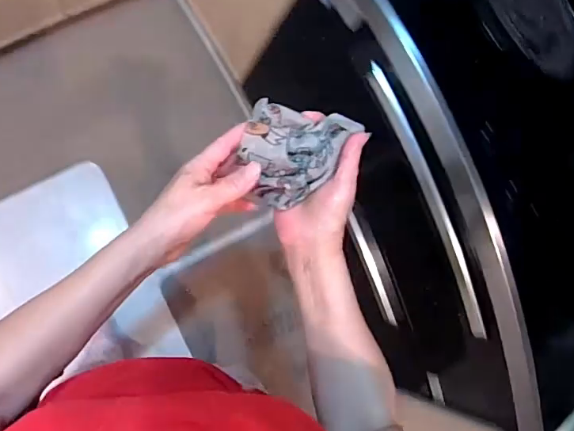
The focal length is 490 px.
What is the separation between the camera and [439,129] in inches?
26.57

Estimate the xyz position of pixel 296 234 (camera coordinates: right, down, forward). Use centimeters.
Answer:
(0.8, 1.7, 43.4)

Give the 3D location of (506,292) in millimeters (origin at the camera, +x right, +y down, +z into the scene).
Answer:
(338, 105, 668)

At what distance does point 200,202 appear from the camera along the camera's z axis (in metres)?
0.381

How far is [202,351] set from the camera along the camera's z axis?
1.271 m

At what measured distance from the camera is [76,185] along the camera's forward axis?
1.255 metres

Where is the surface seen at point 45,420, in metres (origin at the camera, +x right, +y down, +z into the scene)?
(-0.138, 0.127, 0.249)

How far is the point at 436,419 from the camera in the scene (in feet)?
2.926

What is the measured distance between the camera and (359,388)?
421 mm

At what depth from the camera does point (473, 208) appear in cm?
67.2

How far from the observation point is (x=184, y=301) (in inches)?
49.41

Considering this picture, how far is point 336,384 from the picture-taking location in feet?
1.382
